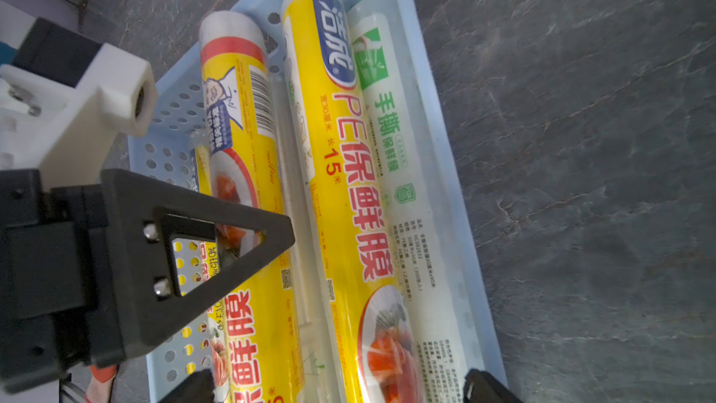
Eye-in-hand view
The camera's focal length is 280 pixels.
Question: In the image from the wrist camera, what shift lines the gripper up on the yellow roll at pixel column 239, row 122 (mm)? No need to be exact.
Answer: Left by 60mm and up by 72mm

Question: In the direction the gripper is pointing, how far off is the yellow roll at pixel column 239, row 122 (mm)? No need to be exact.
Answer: 106mm

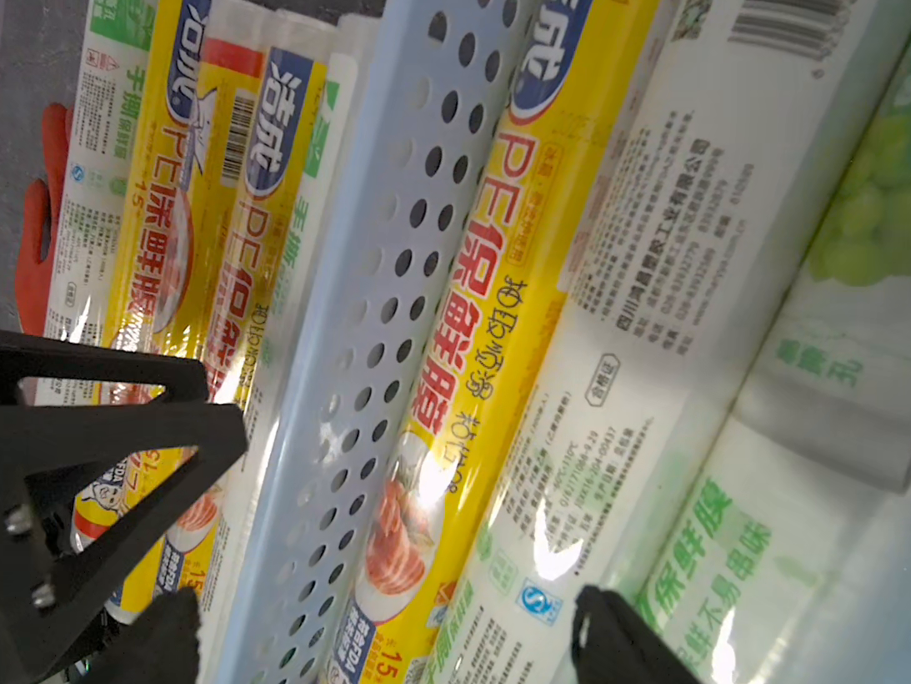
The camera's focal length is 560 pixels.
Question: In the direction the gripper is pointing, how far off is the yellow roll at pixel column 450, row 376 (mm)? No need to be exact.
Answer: 89mm

